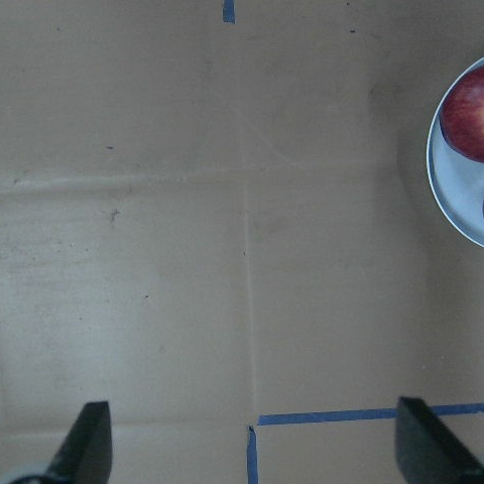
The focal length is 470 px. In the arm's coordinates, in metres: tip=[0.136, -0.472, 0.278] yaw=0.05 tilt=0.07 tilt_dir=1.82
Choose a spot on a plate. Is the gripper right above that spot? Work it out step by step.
Plate: pixel (459, 180)
Going straight down, the gripper lands at: (233, 289)
Gap right in the image ~ 0.203 m
Gap up in the image ~ 0.096 m
Image right, in the arm's axes = (cos(yaw), sin(yaw)) = (cos(0.05), sin(0.05)) = (0.999, 0.050)
Image up, in the arm's axes = (-sin(yaw), cos(yaw)) = (-0.050, 0.999)
Move = gap right * image right + gap up * image up = 0.203 * (0.999, 0.050) + 0.096 * (-0.050, 0.999) = (0.198, 0.106) m
New position = tip + move = (0.136, -0.472) + (0.198, 0.106) = (0.334, -0.366) m
Length of the move = sqrt(0.198**2 + 0.106**2) = 0.225 m
Lined up (within 0.02 m)? 0.225 >= 0.02, so no
